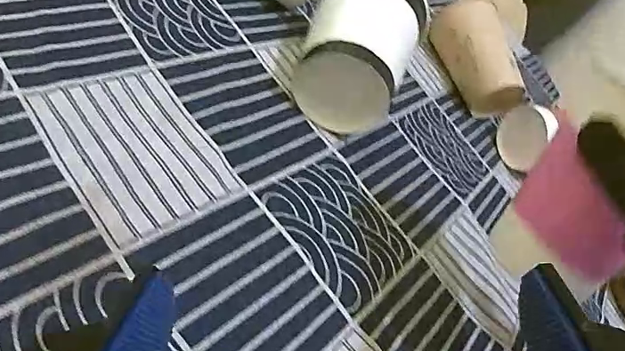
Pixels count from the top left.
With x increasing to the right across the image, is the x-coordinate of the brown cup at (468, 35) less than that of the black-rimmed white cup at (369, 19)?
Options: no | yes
no
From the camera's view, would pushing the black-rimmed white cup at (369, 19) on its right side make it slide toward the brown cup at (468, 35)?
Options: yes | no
no
